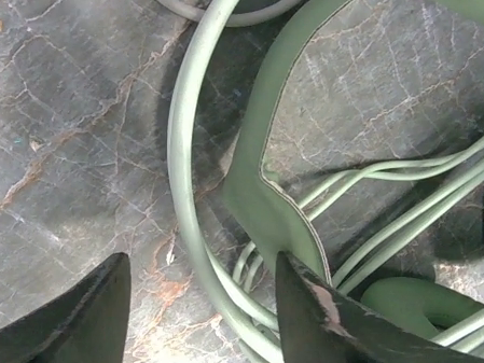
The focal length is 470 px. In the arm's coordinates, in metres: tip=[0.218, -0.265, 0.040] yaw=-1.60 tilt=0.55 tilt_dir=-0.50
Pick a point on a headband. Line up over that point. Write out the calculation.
Headband: at (262, 189)
Going straight down, the gripper lands at: (201, 264)
Offset right in the image ≈ 0.015 m
Offset up in the image ≈ 0.027 m
Image right, in the arm's axes = (cos(yaw), sin(yaw)) = (cos(-1.60), sin(-1.60)) = (-0.029, -1.000)
Image up, in the arm's axes = (-sin(yaw), cos(yaw)) = (1.000, -0.029)
Move = offset right × image right + offset up × image up = 0.015 × (-0.029, -1.000) + 0.027 × (1.000, -0.029) = (0.027, -0.016) m
New position = tip + move = (0.218, -0.265) + (0.027, -0.016) = (0.245, -0.281) m
Distance to move = √(0.027² + (-0.016)²) = 0.031 m
Lined up to begin with (within 0.02 m)? 0.031 ≥ 0.02, so no
